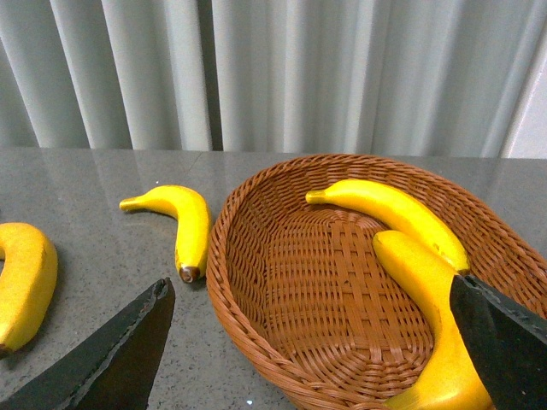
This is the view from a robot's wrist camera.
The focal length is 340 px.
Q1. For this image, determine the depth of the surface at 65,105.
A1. 25.5 inches

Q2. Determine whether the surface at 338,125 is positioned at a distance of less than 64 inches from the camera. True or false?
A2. True

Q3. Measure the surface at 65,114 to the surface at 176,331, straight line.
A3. 22.6 inches

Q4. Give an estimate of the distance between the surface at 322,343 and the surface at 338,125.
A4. 19.0 inches

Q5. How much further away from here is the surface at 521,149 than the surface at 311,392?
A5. 18.1 inches

